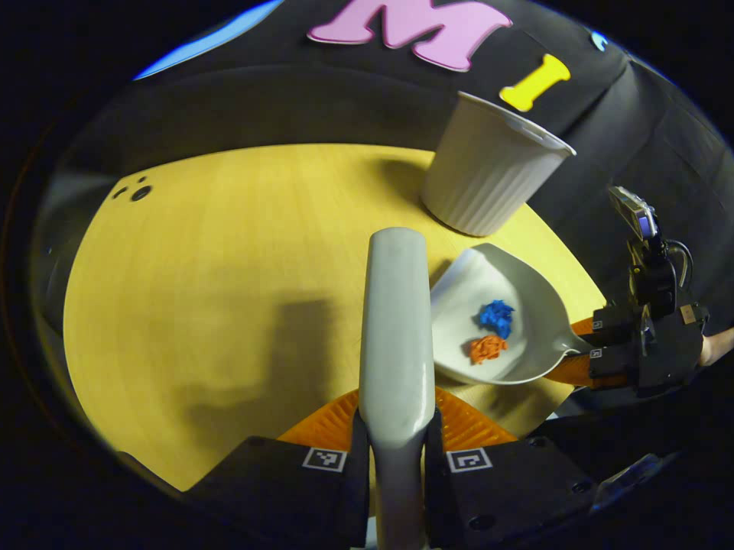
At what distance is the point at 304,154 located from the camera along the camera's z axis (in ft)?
1.54

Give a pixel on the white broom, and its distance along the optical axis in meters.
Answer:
[397, 321], 0.120 meters

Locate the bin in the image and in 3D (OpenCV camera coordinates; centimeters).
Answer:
[486,179], at (15.9, -14.9, 28.1)

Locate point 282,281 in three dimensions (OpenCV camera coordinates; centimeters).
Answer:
(-10.4, 0.9, 28.9)

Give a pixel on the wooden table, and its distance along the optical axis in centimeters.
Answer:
(211, 289), 25.9 centimeters

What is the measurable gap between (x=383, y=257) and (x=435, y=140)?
1.967ft

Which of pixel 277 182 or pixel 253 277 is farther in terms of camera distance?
pixel 277 182

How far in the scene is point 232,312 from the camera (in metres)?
0.25

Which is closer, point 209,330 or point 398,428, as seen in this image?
point 398,428

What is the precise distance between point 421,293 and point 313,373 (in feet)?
0.54

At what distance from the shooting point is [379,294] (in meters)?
0.13

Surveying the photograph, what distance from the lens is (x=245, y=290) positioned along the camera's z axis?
0.27 m

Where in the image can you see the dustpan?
(532,321)

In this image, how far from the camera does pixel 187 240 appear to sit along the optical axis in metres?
0.29

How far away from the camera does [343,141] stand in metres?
0.51

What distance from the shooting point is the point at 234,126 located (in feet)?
1.21

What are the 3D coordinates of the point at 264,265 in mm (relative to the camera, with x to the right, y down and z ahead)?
(-133, -14, 297)

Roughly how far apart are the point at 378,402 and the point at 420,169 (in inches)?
21.43

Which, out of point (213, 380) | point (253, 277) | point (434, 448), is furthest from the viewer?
point (253, 277)

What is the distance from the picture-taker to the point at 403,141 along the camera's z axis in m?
0.54

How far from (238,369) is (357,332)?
14.0cm
